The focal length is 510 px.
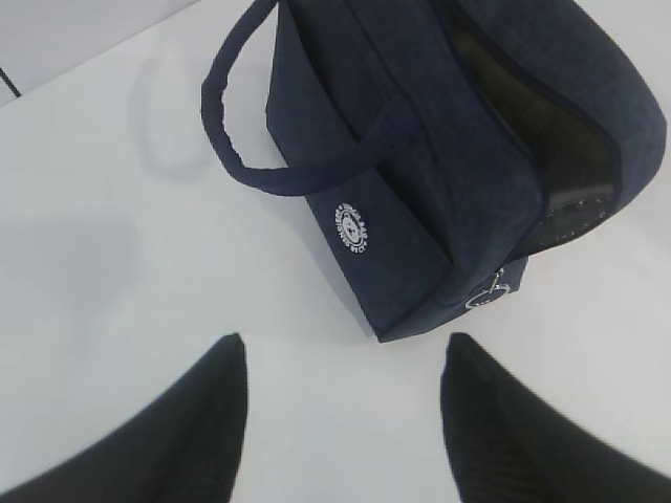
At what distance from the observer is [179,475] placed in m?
0.075

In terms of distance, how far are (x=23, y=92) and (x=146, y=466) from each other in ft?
1.504

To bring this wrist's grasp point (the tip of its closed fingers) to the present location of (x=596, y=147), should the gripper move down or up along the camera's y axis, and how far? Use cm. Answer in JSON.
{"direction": "up", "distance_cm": 6.6}

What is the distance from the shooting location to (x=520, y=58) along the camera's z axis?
20.2 cm

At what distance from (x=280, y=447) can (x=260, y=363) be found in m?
0.056

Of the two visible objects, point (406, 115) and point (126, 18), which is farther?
point (126, 18)

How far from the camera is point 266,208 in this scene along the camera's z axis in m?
0.402

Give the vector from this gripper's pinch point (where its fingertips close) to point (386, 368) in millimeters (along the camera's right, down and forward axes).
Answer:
(33, 61, 236)

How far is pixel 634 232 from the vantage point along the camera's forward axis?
16.31 inches

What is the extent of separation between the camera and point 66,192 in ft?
1.311

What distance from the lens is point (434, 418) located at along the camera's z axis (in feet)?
1.136

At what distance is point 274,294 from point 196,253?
67 mm

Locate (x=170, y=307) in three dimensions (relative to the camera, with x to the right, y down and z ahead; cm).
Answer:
(-11.7, 5.2, 36.7)

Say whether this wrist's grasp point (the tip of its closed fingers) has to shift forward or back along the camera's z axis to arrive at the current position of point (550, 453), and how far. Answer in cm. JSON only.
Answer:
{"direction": "back", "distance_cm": 4.8}

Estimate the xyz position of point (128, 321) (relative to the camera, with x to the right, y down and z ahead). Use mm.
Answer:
(-144, 61, 362)

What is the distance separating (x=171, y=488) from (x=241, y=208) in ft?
1.112

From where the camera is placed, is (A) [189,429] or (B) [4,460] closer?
(A) [189,429]

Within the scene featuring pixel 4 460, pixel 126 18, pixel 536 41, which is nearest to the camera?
pixel 536 41

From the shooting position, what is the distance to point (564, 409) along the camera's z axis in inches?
13.90

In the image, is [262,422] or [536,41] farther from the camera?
[262,422]

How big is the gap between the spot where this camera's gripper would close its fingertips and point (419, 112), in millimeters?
127

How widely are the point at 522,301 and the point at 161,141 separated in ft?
1.014

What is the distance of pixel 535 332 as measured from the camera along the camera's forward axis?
0.375 metres

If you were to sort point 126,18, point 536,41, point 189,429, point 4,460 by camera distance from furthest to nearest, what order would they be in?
1. point 126,18
2. point 4,460
3. point 536,41
4. point 189,429

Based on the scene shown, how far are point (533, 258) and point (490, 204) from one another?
0.217 m

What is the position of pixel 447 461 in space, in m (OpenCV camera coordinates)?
(0.072, 0.147, 0.336)

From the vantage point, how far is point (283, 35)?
29.6 centimetres
